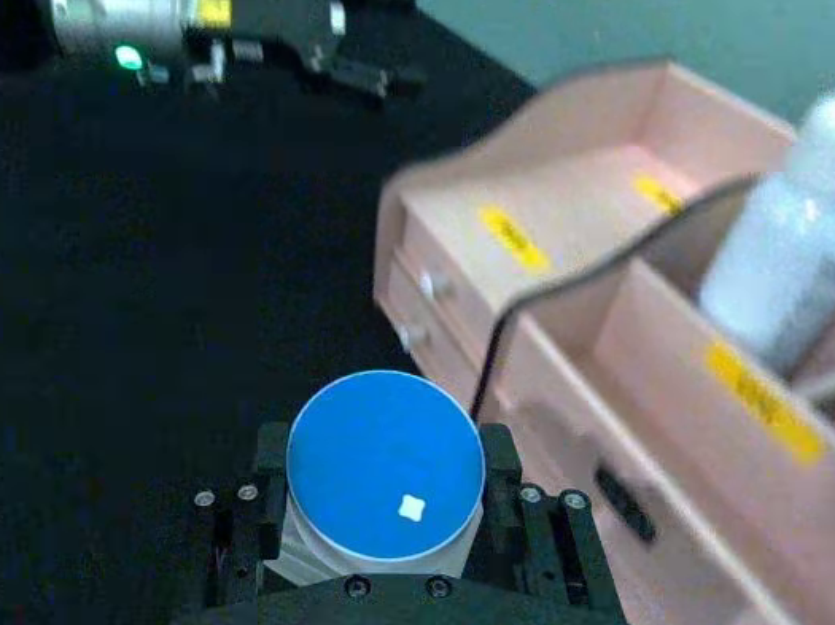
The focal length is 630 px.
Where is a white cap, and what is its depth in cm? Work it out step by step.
Position in the image: (827, 161)
Endpoints: (827, 96), (827, 196)
Apparent size = 196 − 96 = 100 px
Real size ≈ 3.4 cm
Distance from the camera = focal length × real size ÷ apparent size = 630 × 3.4 ÷ 100 = 21.4 cm
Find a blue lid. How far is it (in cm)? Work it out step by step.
Position in the image: (385, 469)
Endpoints: (288, 465), (484, 465)
Apparent size = 484 − 288 = 196 px
Real size ≈ 4.7 cm
Distance from the camera = focal length × real size ÷ apparent size = 630 × 4.7 ÷ 196 = 15.1 cm
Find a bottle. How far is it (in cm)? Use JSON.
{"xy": [789, 264], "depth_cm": 21.9}
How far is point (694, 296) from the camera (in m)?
0.318
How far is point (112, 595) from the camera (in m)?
0.260
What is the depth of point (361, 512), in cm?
14.3
